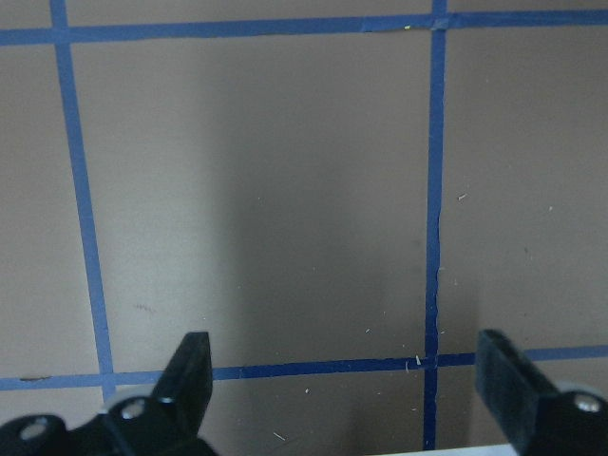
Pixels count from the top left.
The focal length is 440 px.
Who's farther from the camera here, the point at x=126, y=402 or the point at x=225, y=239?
the point at x=225, y=239
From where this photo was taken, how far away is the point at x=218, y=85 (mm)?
approximately 291 millimeters
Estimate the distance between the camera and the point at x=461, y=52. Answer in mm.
approximately 291 millimeters
